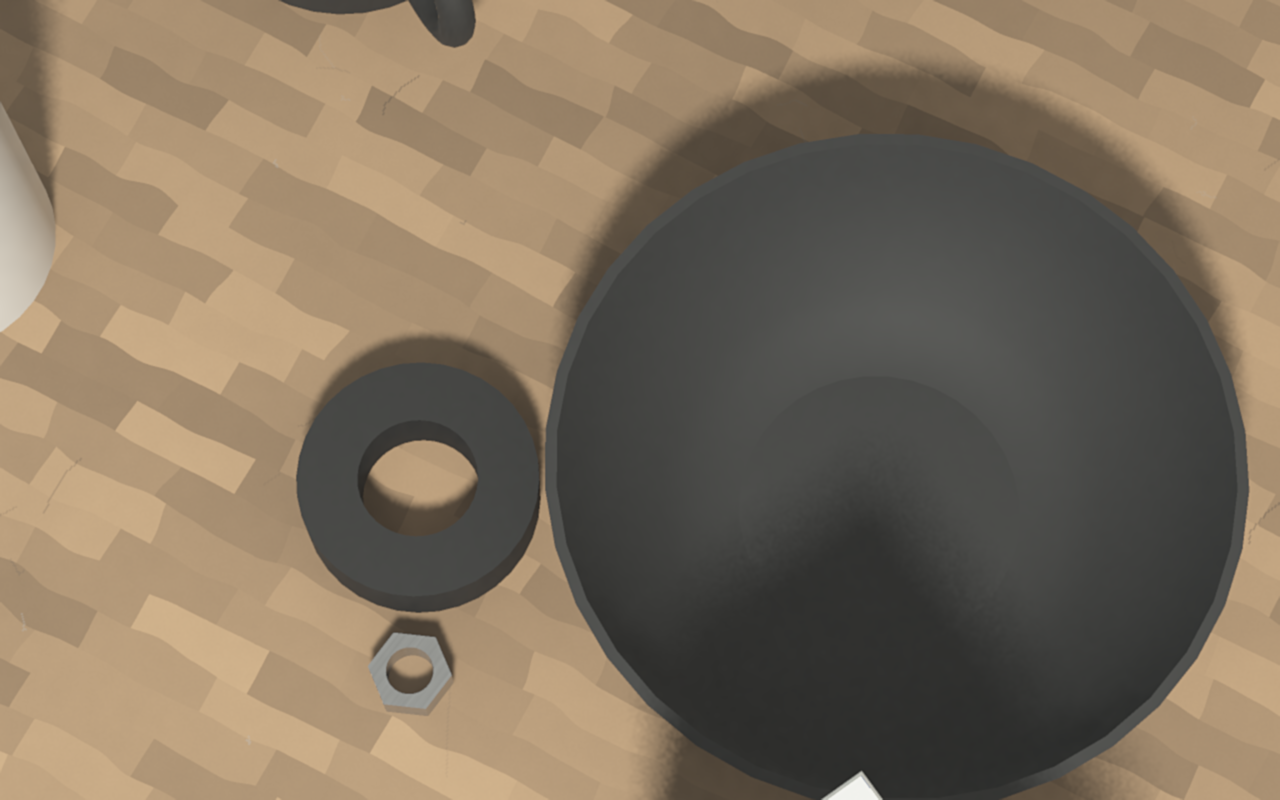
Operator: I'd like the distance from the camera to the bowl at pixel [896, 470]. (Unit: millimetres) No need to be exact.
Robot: Roughly 770 millimetres.
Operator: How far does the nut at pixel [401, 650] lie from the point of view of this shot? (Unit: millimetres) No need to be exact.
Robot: 749 millimetres or so.
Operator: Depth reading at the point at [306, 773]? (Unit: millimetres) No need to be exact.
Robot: Its depth is about 748 millimetres.
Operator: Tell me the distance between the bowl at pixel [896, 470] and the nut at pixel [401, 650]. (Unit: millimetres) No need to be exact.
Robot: Roughly 142 millimetres.
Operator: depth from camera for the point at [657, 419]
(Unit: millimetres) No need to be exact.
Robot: Approximately 760 millimetres.
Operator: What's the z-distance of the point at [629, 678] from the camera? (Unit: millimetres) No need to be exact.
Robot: Roughly 703 millimetres from the viewpoint.
